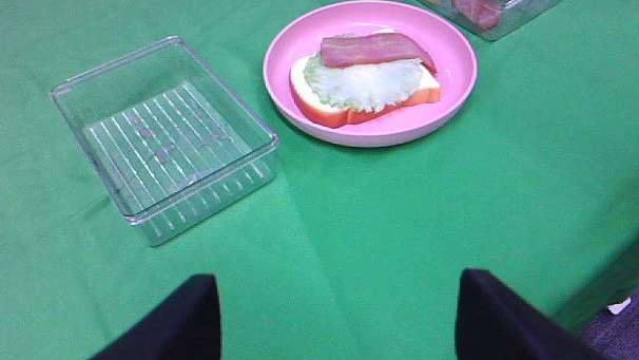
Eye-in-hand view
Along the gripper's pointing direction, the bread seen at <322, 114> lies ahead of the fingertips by 14.7 inches.
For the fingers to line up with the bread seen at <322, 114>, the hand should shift 0.3 inches to the left.
